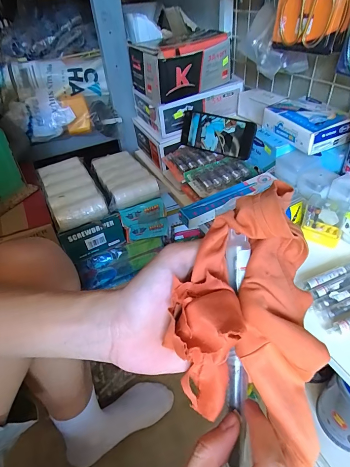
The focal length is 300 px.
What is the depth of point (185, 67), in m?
0.612
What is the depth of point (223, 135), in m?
0.637
